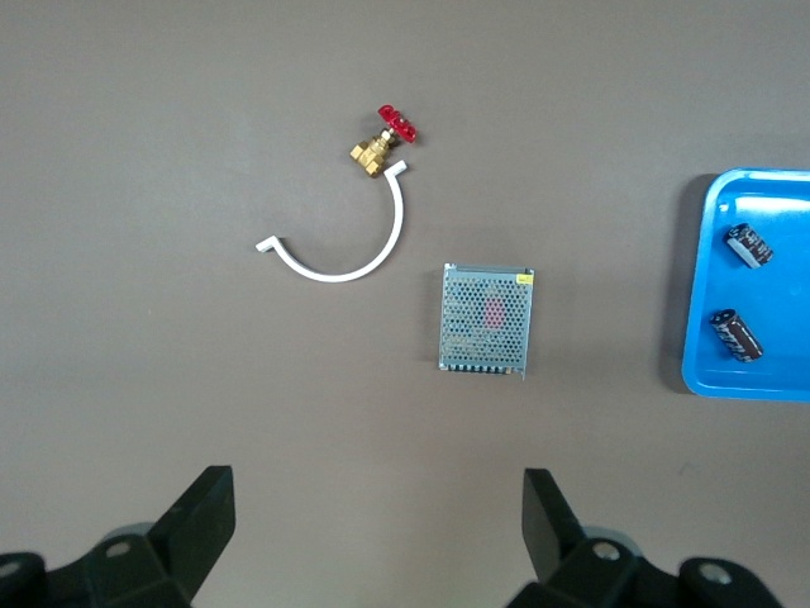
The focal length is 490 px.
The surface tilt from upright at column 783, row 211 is 90°.
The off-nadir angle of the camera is 9°.
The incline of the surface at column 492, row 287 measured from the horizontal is 3°.
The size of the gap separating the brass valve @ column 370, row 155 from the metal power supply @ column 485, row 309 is 12.9 cm.
